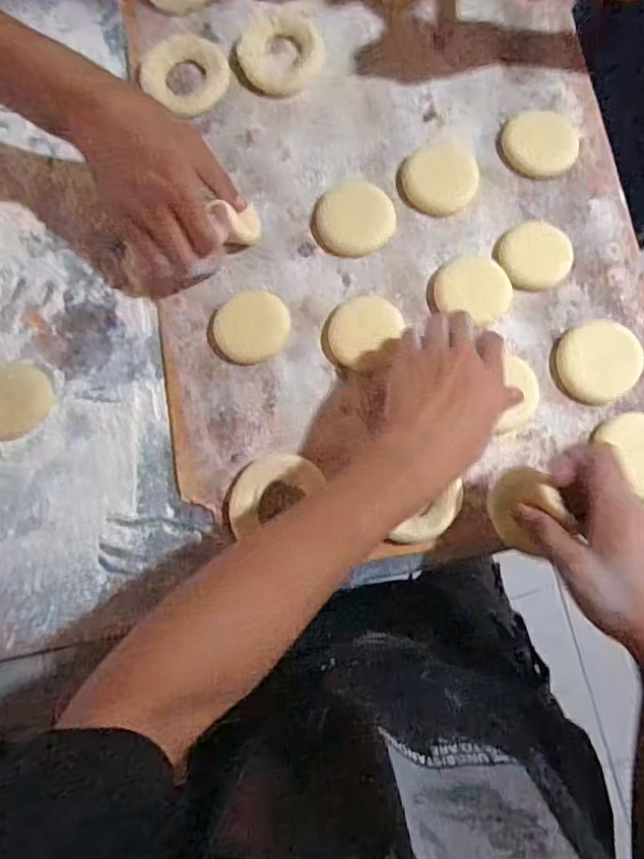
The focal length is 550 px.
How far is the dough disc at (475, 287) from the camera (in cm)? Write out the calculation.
Edge pixels: (428, 291), (513, 291)
Physical size ≈ 7.3 cm
Size in the image = 513 − 428 = 85 px
Distance from the camera = focal length × physical size / size in the image = 550 × 7.3 / 85 = 47.2 cm
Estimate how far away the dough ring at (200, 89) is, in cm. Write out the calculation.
Edge pixels: (149, 48), (219, 101)
Physical size ≈ 8.1 cm
Size in the image = √((219 − 149)² + (101 − 48)²) = 88 px
Distance from the camera = focal length × physical size / size in the image = 550 × 8.1 / 88 = 50.6 cm
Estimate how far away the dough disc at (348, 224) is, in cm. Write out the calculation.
Edge pixels: (310, 220), (396, 219)
Physical size ≈ 7.6 cm
Size in the image = √((396 − 310)² + (220 − 219)²) = 86 px
Distance from the camera = focal length × physical size / size in the image = 550 × 7.6 / 86 = 48.6 cm
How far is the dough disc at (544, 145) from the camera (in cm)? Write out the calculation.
Edge pixels: (498, 145), (579, 145)
Physical size ≈ 7.4 cm
Size in the image = 579 − 498 = 81 px
Distance from the camera = focal length × physical size / size in the image = 550 × 7.4 / 81 = 50.2 cm
